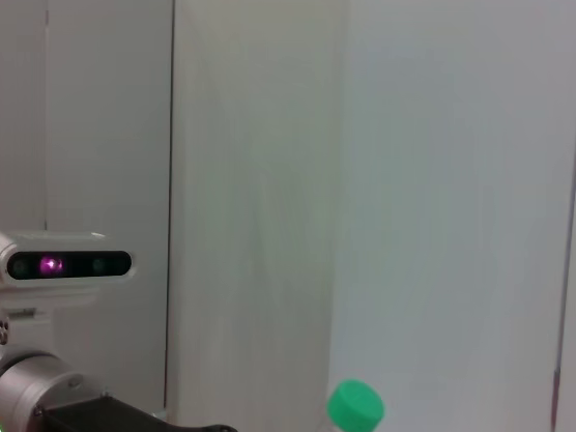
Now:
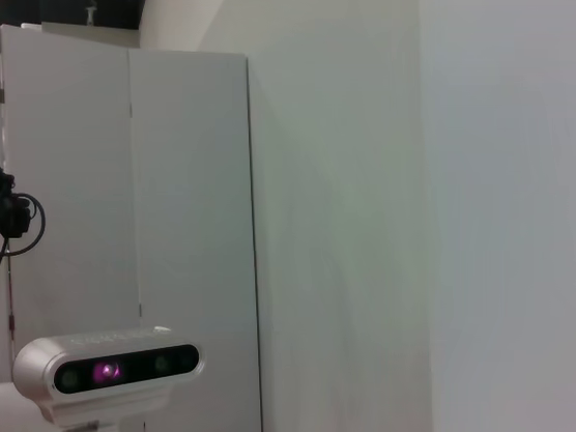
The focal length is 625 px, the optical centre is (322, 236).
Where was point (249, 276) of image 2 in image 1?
[163, 204]
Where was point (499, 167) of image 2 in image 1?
[411, 117]
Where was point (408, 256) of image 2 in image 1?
[322, 194]
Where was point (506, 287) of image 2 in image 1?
[405, 226]
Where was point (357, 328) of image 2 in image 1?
[268, 260]
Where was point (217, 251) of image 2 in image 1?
[131, 176]
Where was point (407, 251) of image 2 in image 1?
[321, 189]
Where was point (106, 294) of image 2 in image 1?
[12, 210]
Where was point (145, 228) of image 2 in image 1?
[57, 146]
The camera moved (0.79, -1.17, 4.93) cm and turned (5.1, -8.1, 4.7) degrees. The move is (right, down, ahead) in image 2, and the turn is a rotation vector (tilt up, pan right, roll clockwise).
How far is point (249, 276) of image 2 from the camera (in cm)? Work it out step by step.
In image 1: (163, 204)
Lens distortion: small
Without the rotation = (163, 204) rotated by (-5.1, 8.1, -4.7) degrees = (255, 269)
Parallax in y = 269 - 276 = -7 px, too small to triangulate
Estimated depth: about 143.6 cm
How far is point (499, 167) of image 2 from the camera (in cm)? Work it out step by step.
In image 1: (411, 117)
Lens distortion: small
Without the rotation = (411, 117) rotated by (-5.1, 8.1, -4.7) degrees = (494, 161)
Parallax in y = 161 - 167 = -6 px, too small to triangulate
Estimated depth: about 61.9 cm
